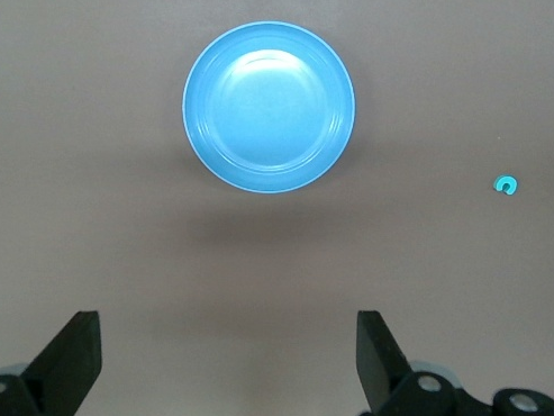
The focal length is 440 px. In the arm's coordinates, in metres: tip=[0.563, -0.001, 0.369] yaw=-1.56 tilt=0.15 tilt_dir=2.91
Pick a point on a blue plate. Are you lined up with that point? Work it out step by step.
Blue plate: pixel (268, 106)
Where the gripper would land: (259, 137)
Error right in the image ≈ 0.011 m
Error up in the image ≈ 0.037 m
Image right, in the arm's axes = (cos(yaw), sin(yaw)) = (cos(-1.56), sin(-1.56)) = (0.011, -1.000)
Image up, in the arm's axes = (-sin(yaw), cos(yaw)) = (1.000, 0.011)
Move = error right × image right + error up × image up = 0.011 × (0.011, -1.000) + 0.037 × (1.000, 0.011) = (0.037, -0.011) m
Goal = tip + move = (0.563, -0.001) + (0.037, -0.011) = (0.600, -0.012) m
Length of the move = √(0.037² + (-0.011)²) = 0.039 m
Lined up (within 0.02 m)? 0.039 ≥ 0.02, so no
